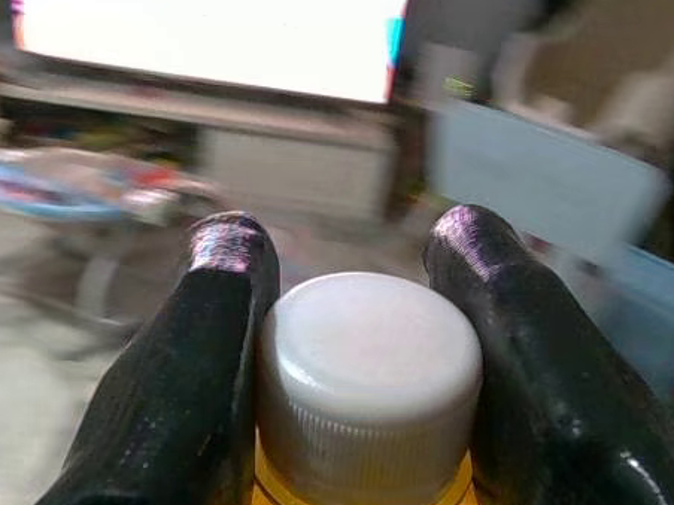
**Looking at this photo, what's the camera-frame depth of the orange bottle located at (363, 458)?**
~6.8 cm

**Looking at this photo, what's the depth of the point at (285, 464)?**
~7.3 cm

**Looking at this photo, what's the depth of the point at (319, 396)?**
~6.6 cm

